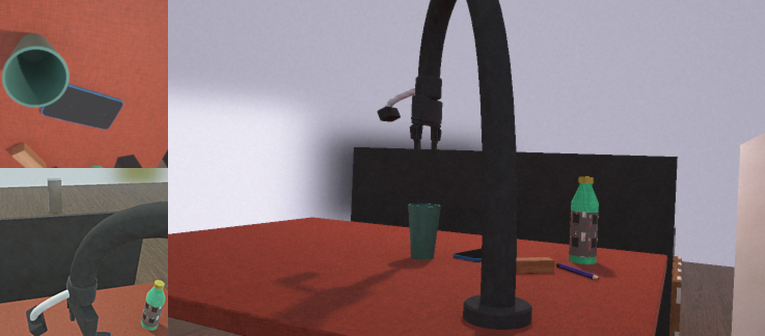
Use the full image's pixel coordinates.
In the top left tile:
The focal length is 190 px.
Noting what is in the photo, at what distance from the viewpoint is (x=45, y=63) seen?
272 mm

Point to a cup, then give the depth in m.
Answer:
(35, 73), 0.260 m

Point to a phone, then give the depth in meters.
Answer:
(85, 108), 0.348 meters

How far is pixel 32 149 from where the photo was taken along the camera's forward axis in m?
0.374

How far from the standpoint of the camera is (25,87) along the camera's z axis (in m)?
0.223

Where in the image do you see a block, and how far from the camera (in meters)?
(29,158), 0.355 meters

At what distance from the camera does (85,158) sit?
0.426 meters

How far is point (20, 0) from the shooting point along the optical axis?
0.247 meters

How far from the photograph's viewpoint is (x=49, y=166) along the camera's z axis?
0.412 metres

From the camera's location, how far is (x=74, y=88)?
1.060 feet
